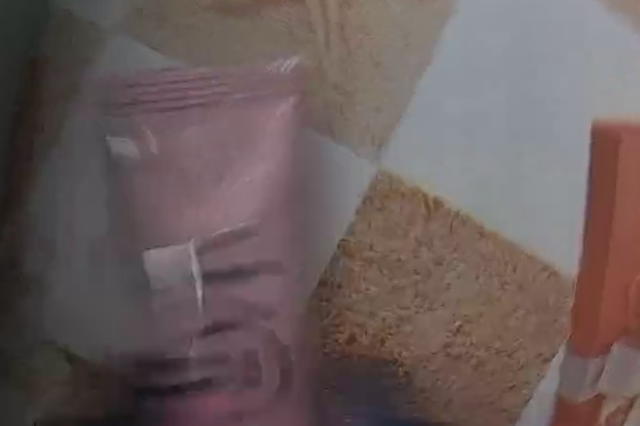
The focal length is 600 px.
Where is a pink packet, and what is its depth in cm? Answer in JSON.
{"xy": [202, 146], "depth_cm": 11.6}
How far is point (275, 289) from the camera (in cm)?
12.0
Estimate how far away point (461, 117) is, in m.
0.121
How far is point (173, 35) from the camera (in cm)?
11.6
